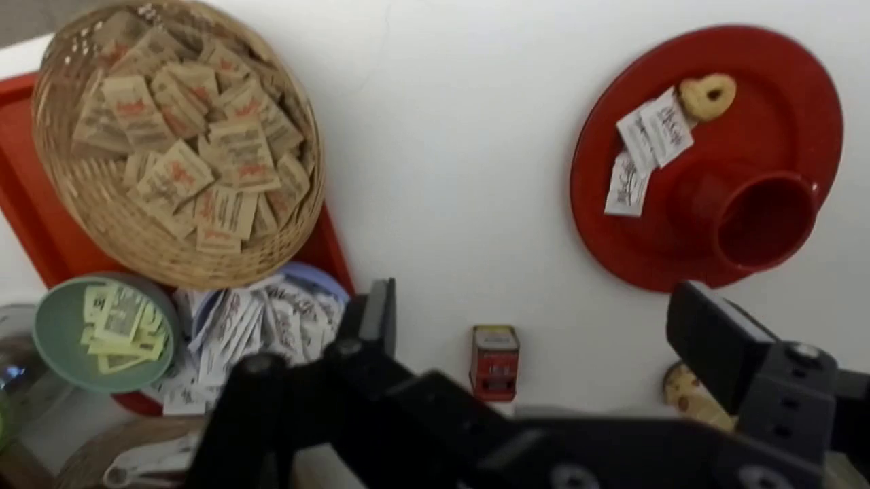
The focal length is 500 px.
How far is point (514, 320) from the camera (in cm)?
54.3
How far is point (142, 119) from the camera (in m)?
0.395
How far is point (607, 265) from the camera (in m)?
0.506
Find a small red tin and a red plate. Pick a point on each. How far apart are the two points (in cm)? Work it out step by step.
Small red tin: at (495, 363), depth ≈ 50.7 cm
Red plate: at (631, 250), depth ≈ 50.7 cm
Gap in the image plane ≈ 18.0 cm
Depth gap = 50.7 − 50.7 = 0.0 cm
Straight-line distance = √(gap in the image plane² + depth gap²) = √(18.0² + 0.0²) = 18.0 cm
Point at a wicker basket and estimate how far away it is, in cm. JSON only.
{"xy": [184, 272], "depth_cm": 41.7}
